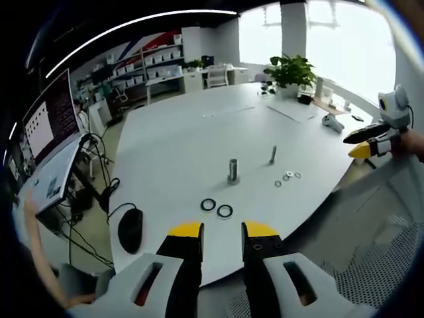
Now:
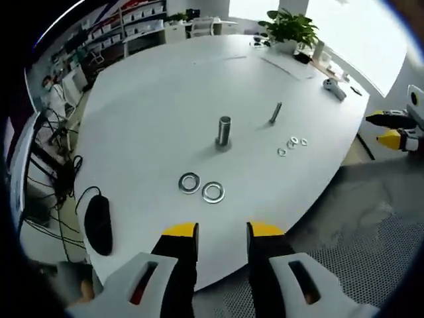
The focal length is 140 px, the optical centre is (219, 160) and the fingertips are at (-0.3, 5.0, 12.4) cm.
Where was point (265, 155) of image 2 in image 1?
[266, 186]
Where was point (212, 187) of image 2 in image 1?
[225, 208]
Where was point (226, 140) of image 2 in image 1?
[235, 176]
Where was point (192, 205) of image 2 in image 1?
[210, 220]
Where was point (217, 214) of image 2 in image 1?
[228, 227]
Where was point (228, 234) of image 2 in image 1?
[234, 241]
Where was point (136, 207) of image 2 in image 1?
[165, 219]
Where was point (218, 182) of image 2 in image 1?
[229, 205]
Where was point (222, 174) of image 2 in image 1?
[233, 200]
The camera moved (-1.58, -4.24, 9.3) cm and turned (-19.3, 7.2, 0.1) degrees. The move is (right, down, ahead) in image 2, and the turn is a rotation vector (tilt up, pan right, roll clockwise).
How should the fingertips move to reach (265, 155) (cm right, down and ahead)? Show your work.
Match in image 1: (266, 186)
Lens distortion: small
Corrected for the turn = (266, 186) rotated by (19.3, -7.2, -0.1) degrees = (247, 138)
Disparity in x = 247 - 265 = -18 px
Pixels from centre = 247 - 219 = 28 px
Depth = (focal length * move right - pixels from centre * move ahead) / disparity = (140 * (-1.58) - 28 * 9.3) / (-18) = (-221.2 - 260.4) / (-18) = -481.6 / (-18) = 26.8 cm
Right of the camera: about 9.3 cm
Down from the camera: about -1.0 cm
Offset = (right, down, depth) - fingertips = (9.3, -1.0, 26.8) - (-0.3, 5.0, 12.4) = (9.6, -6.0, 14.4) cm
Between the fingers? no
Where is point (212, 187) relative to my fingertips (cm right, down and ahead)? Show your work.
Match in image 1: (225, 208)
Lens distortion: too large to triangulate
Estimated depth: about 22.8 cm
Right of the camera = (x - centre x) * depth / focal length = (212 - 219) * 22.8 / 140 = -1.1 cm
Down from the camera = (y - centre y) * depth / focal length = (187 - 160) * 22.8 / 140 = 4.4 cm
Offset = (right, down, depth) - fingertips = (-1.1, 4.4, 22.8) - (-0.3, 5.0, 12.4) = (-0.8, -0.6, 10.4) cm
Between the fingers? no
